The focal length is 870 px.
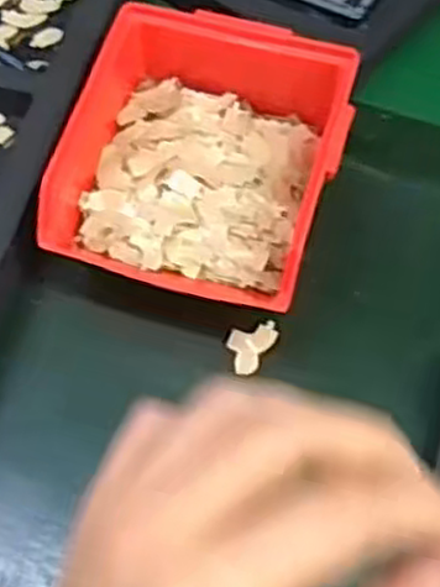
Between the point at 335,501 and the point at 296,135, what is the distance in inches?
10.96

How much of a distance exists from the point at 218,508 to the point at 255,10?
364 mm

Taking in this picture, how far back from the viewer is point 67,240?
40.9cm

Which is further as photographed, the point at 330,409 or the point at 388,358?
the point at 388,358

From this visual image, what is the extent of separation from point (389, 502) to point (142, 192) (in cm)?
24.8

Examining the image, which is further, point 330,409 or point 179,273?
point 179,273

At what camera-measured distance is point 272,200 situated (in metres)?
0.429

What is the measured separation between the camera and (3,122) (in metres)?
0.466

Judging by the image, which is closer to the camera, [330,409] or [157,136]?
[330,409]

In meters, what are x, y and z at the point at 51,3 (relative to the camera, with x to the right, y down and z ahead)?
(-0.099, -0.170, 0.509)

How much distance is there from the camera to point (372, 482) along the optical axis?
21.5 cm

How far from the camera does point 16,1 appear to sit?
1.655ft

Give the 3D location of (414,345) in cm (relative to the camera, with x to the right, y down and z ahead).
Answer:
(9.6, 2.6, 42.8)

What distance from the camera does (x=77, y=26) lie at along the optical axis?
1.550ft

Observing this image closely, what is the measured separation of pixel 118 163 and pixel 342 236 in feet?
0.422

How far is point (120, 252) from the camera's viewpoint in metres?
0.409

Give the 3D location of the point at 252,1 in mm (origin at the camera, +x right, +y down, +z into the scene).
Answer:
(19, -167, 503)

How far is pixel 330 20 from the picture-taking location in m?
0.497

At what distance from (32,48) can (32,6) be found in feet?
0.106

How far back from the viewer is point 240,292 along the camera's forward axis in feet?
1.335

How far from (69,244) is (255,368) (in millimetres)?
106
